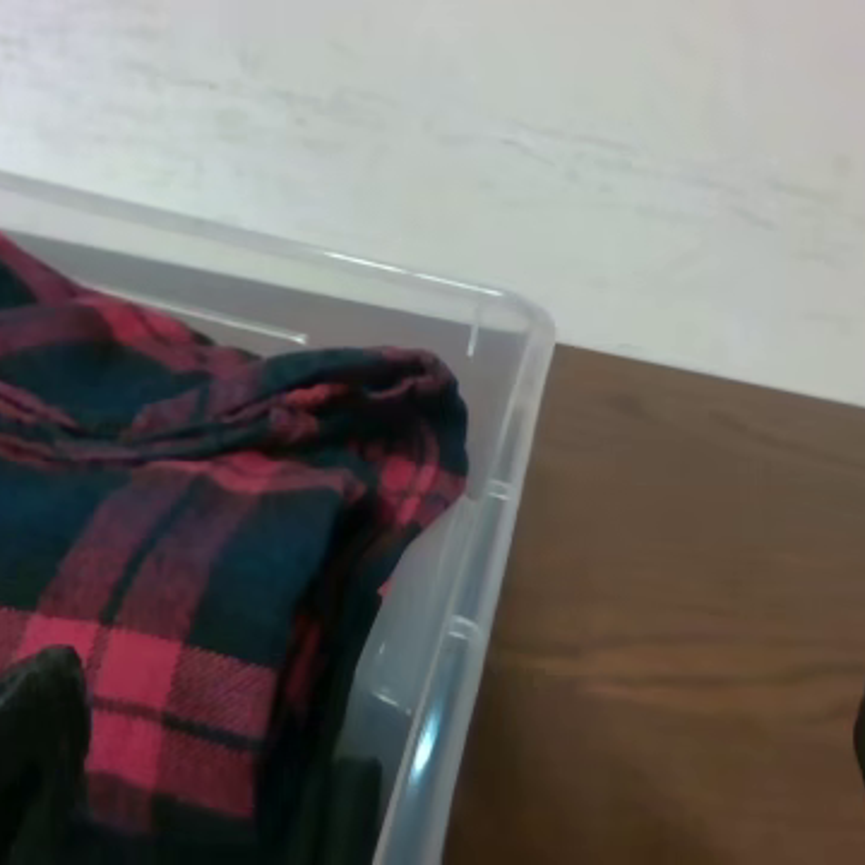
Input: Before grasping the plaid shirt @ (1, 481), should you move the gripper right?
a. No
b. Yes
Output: a.
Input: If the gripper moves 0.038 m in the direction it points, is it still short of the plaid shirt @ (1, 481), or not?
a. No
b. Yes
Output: b.
